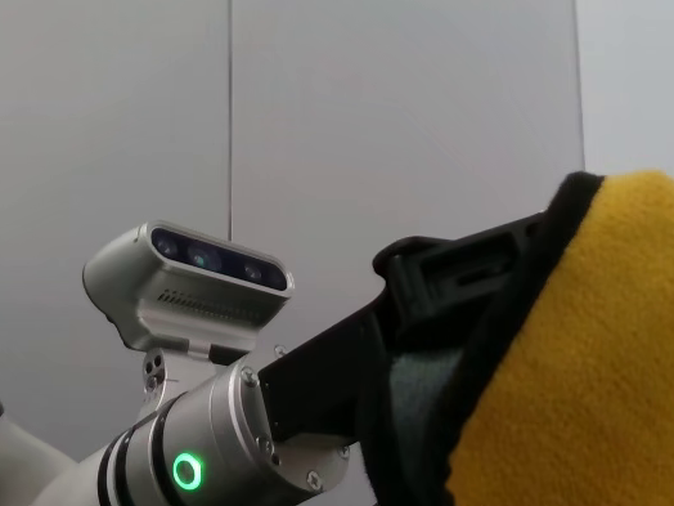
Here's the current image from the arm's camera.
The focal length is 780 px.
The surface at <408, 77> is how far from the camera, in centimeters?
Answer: Around 74 centimeters.
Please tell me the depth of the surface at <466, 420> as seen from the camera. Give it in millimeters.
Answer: Roughly 194 millimeters.
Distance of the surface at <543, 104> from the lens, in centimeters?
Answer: It's 81 centimeters away.
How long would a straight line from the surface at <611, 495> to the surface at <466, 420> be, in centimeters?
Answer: It's about 4 centimeters.
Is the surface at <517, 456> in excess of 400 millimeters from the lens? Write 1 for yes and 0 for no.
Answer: 0
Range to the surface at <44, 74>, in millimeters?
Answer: Somewhere near 608 millimeters.
